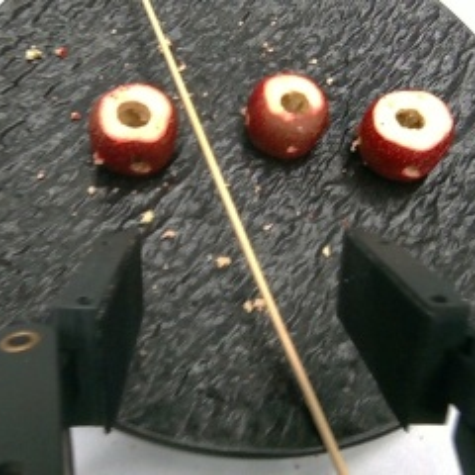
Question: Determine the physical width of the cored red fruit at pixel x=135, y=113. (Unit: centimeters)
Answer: 2.8

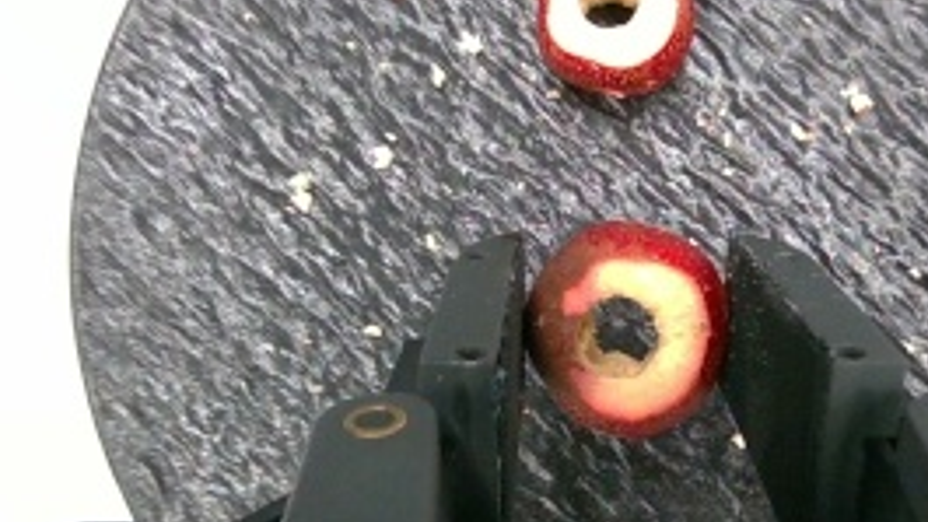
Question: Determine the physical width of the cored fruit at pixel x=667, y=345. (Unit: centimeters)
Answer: 2.3

